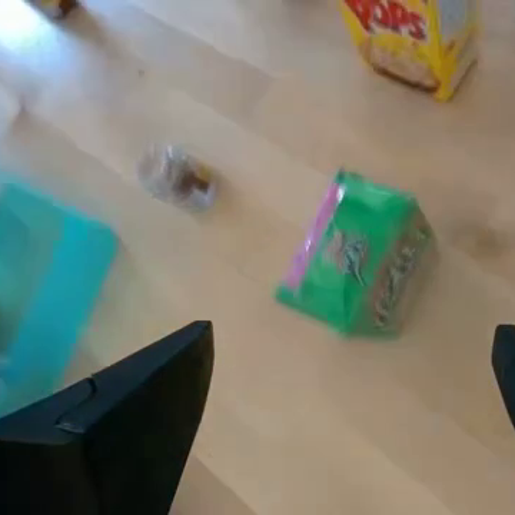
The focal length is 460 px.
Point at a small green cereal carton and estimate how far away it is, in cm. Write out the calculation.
Location: (348, 285)
Edges: (330, 325), (397, 190)
Size in pixels = sqrt((397 - 330)^2 + (325 - 190)^2) = 151 px
Physical size: about 6.8 cm
Depth = focal length * physical size / size in pixels = 460 * 6.8 / 151 = 20.7 cm
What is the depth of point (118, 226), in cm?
41.0
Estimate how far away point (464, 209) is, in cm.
31.7
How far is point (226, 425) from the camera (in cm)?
35.0
